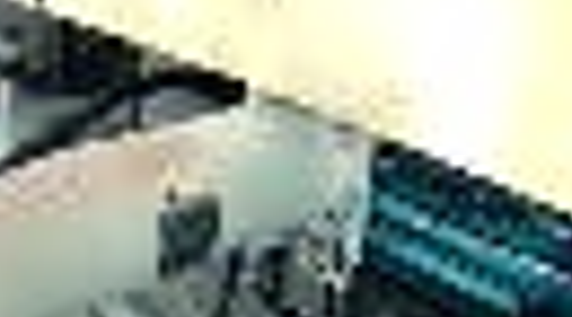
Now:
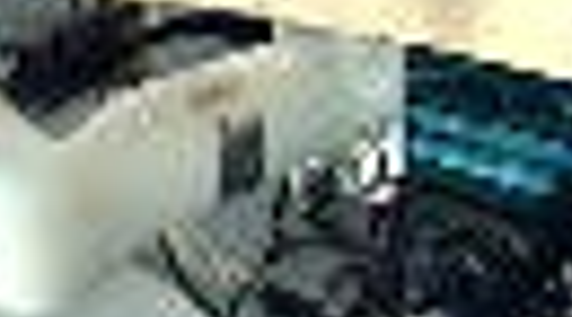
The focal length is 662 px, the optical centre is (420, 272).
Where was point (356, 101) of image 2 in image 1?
[321, 183]
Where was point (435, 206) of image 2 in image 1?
[391, 301]
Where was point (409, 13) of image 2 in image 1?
[383, 104]
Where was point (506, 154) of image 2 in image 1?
[470, 260]
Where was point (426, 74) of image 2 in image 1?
[396, 168]
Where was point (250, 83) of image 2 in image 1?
[207, 152]
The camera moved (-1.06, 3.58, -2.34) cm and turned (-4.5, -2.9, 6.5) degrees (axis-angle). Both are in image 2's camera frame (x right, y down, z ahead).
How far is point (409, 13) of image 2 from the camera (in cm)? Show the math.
Same point in image 1: (383, 104)
Lens distortion: too large to triangulate
Estimated depth ≈ 41.5 cm
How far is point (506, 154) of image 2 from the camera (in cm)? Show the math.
Same point in image 1: (470, 260)
Lens distortion: small
With the camera's turn undone = (470, 260) rotated by (4.5, 2.9, -6.5) degrees = (499, 200)
Shift in y = 200 − 154 = 46 px
Pixels from centre = 200 − 272 = -72 px
Depth = (focal length × move down − pixels from centre × move ahead) ÷ shift = (662 × 3.58 − (-72) × (-2.34)) ÷ 46 = (2369.96 − 168.48) ÷ 46 = 2201.48 ÷ 46 = 47.9 cm
